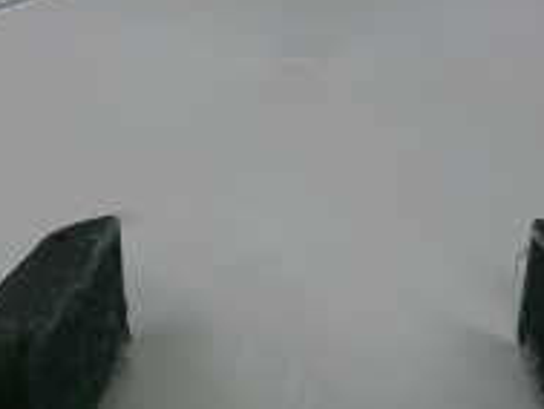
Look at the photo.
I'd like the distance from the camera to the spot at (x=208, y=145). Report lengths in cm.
16.8cm
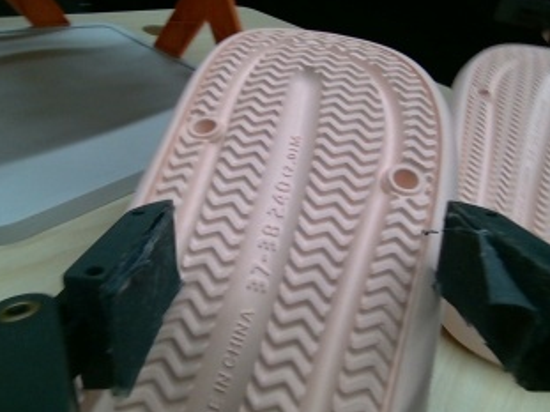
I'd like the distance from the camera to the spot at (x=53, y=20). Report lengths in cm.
38.1cm
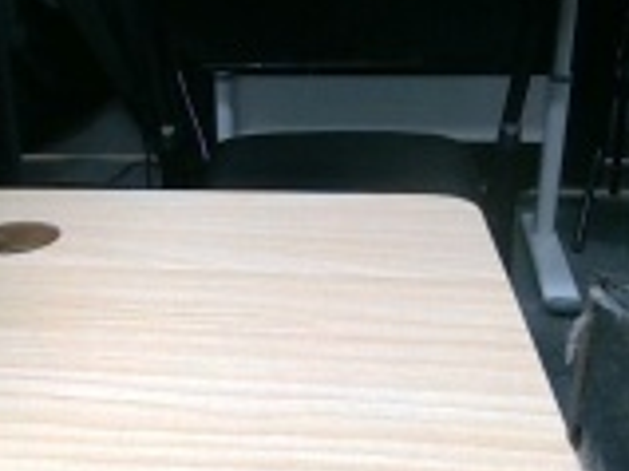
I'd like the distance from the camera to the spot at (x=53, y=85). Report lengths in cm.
237.4cm
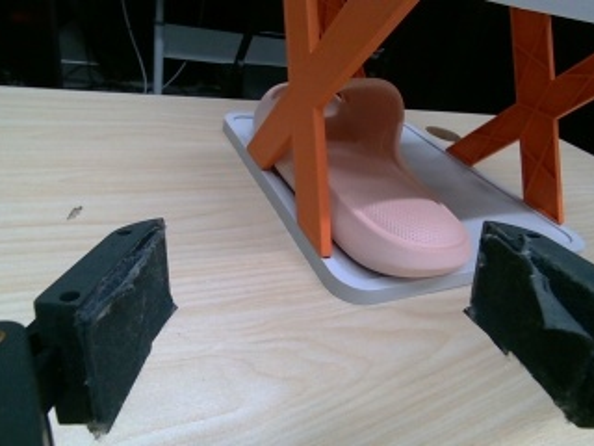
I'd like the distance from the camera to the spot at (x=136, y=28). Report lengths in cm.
188.2cm
